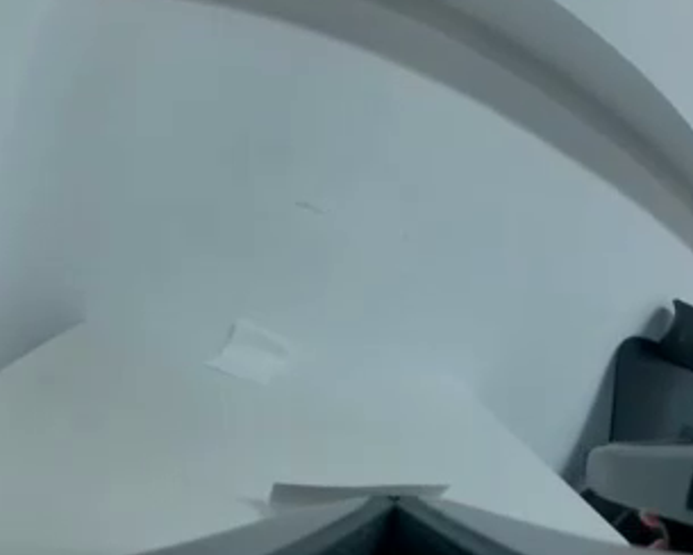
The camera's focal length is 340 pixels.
<question>In this photo, does the surface at (x=187, y=94) lie less than 1000 millimetres from the point the shot was taken from? Return a boolean.</question>
<answer>true</answer>
<question>depth from camera for the surface at (x=294, y=151)
A rough figure will do. Spell it out.</question>
<answer>five hundred fifty-five millimetres</answer>
<question>Give me the depth of the surface at (x=446, y=62). A rough figure will do. Spell it out.</question>
<answer>five hundred seventy millimetres</answer>
<question>Note to self: check how much farther the surface at (x=657, y=187) is from the camera than the surface at (x=205, y=83). A rough figure will do. Spell it out.</question>
<answer>one hundred seventy-eight millimetres</answer>
<question>Tell me if the surface at (x=596, y=280) is nearer to the camera than 2000 millimetres. Return a boolean.</question>
<answer>true</answer>
<question>Looking at this photo, what's the depth of the surface at (x=432, y=380)? A rough figure will do. Spell it out.</question>
<answer>six hundred fifty-seven millimetres</answer>
